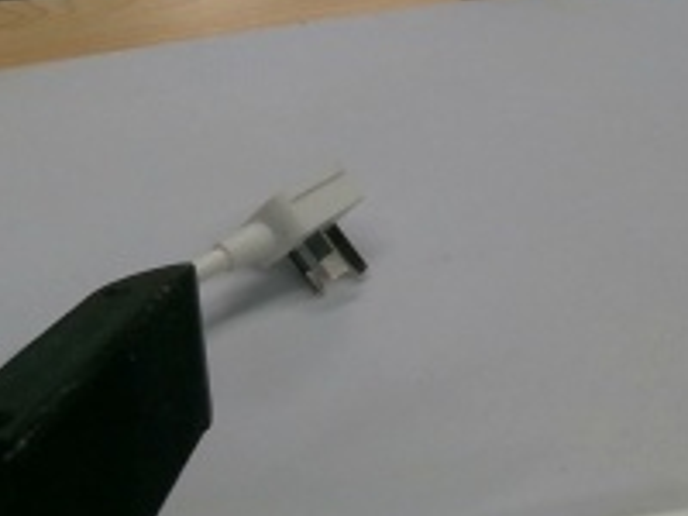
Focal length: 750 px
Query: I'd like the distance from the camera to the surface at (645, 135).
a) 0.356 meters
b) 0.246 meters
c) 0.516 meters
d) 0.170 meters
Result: a) 0.356 meters
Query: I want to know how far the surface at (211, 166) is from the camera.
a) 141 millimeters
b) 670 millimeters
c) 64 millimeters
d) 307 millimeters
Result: d) 307 millimeters
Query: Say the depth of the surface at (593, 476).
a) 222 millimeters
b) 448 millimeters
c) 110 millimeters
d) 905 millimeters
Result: a) 222 millimeters
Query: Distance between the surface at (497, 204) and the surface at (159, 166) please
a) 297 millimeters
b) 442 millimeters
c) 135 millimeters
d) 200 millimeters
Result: c) 135 millimeters
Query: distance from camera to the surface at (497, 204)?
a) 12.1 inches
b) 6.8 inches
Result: a) 12.1 inches
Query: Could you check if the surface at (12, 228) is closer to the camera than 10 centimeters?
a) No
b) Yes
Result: a) No
